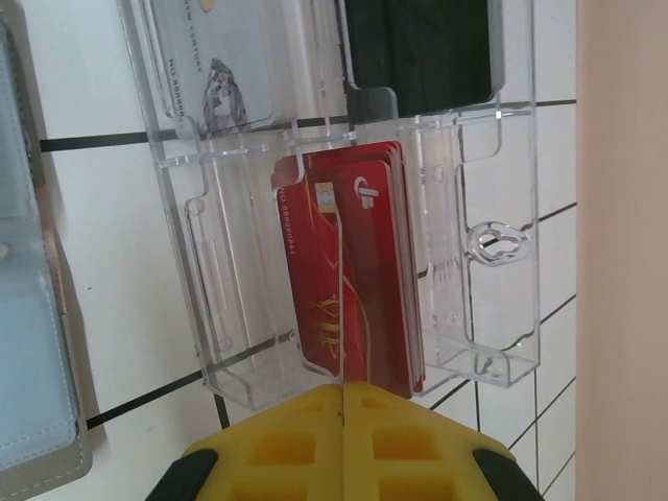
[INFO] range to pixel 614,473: 48.9 cm.
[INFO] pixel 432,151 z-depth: 25.3 cm.
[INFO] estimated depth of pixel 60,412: 13.6 cm.
